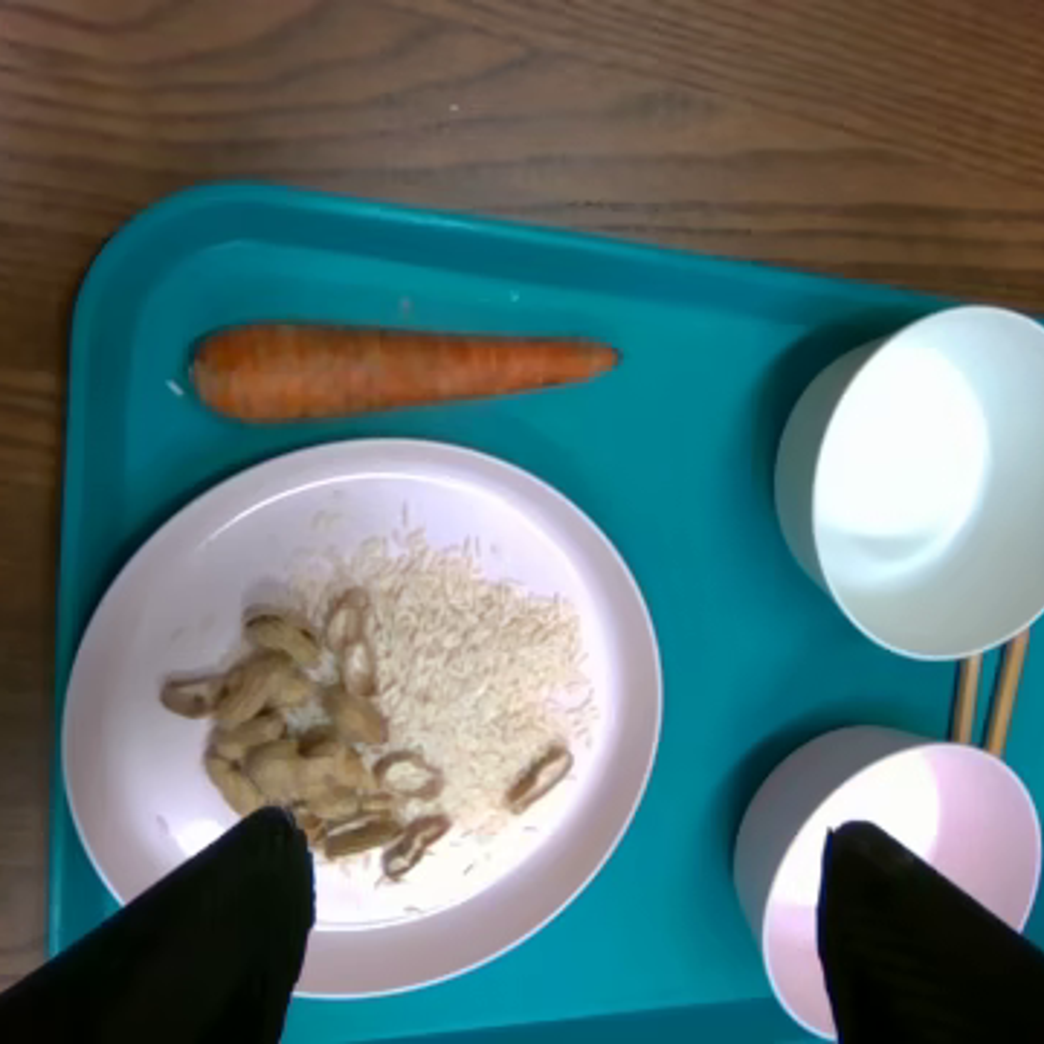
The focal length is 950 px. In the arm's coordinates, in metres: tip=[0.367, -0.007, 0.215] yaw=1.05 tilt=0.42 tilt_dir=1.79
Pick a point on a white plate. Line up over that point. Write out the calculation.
White plate: pixel (329, 497)
Going straight down, the gripper lands at: (354, 517)
Offset right in the image ≈ -0.007 m
Offset up in the image ≈ 0.006 m
Image right, in the arm's axes = (cos(yaw), sin(yaw)) = (cos(1.05), sin(1.05)) = (0.498, 0.867)
Image up, in the arm's axes = (-sin(yaw), cos(yaw)) = (-0.867, 0.498)
Move = offset right × image right + offset up × image up = -0.007 × (0.498, 0.867) + 0.006 × (-0.867, 0.498) = (-0.009, -0.003) m
Goal = tip + move = (0.367, -0.007) + (-0.009, -0.003) = (0.358, -0.010) m
Distance to move = √((-0.009)² + (-0.003)²) = 0.009 m
Already lined up (within 0.02 m)? 0.009 < 0.02, so yes
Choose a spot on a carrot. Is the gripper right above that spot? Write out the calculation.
Carrot: pixel (271, 372)
Going straight down, the gripper lands at: (354, 517)
Offset right in the image ≈ -0.023 m
Offset up in the image ≈ 0.044 m
Image right, in the arm's axes = (cos(yaw), sin(yaw)) = (cos(1.05), sin(1.05)) = (0.498, 0.867)
Image up, in the arm's axes = (-sin(yaw), cos(yaw)) = (-0.867, 0.498)
Move = offset right × image right + offset up × image up = -0.023 × (0.498, 0.867) + 0.044 × (-0.867, 0.498) = (-0.050, 0.002) m
Goal = tip + move = (0.367, -0.007) + (-0.050, 0.002) = (0.317, -0.005) m
Distance to move = √((-0.050)² + 0.002²) = 0.050 m
Lined up (within 0.02 m)? 0.050 ≥ 0.02, so no
